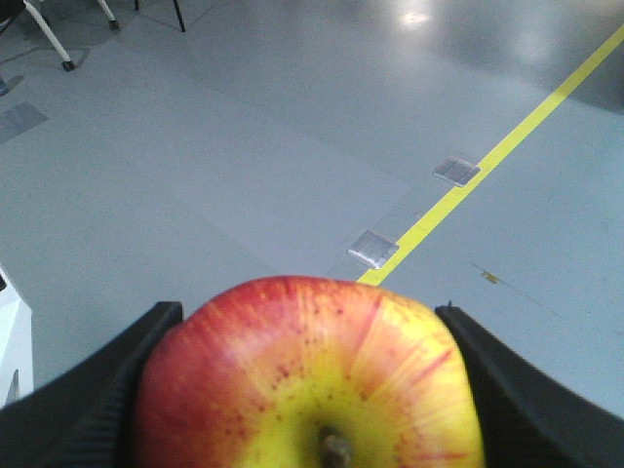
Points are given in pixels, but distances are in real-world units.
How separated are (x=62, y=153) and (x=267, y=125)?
85.3 centimetres

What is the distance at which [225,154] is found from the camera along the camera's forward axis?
1882 mm

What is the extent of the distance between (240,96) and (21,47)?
1512 millimetres

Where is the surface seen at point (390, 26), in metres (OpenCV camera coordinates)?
(0.401, -0.978, 2.476)

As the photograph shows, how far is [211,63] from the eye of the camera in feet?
7.894

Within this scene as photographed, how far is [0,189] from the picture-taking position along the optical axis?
188.5cm

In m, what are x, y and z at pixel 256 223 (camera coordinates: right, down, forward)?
(-0.183, 0.020, 1.599)

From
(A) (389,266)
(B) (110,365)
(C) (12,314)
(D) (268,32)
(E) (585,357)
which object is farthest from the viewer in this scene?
(D) (268,32)

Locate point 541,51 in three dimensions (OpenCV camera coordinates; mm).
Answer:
(1017, -739, 2153)

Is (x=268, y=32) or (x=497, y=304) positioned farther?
(x=268, y=32)

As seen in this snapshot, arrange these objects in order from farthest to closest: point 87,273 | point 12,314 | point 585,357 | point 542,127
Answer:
point 542,127, point 87,273, point 585,357, point 12,314

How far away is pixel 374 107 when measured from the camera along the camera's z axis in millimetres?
1991

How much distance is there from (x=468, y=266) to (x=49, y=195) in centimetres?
152.1

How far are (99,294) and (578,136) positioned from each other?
1.695 m

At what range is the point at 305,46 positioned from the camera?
2.429 metres

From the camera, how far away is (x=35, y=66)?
258.9 cm

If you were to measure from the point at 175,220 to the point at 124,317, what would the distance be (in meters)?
0.384

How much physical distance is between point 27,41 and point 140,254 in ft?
6.579

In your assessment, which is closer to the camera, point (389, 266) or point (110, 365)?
point (110, 365)

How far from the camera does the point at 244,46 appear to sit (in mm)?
2500

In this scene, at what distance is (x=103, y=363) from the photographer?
0.091m

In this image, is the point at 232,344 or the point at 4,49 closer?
the point at 232,344

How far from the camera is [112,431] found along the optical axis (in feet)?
0.258
